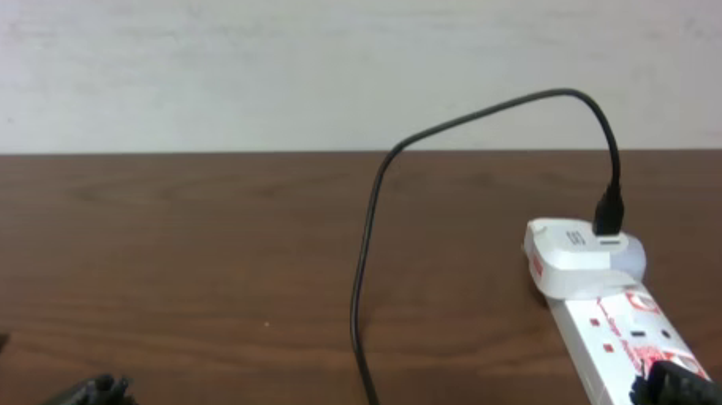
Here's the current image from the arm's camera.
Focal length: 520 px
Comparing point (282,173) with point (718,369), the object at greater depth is point (282,173).
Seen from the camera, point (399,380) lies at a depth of 31.2 centimeters.
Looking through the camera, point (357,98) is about 60.2 centimeters away.
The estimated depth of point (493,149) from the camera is 62.2 centimeters.
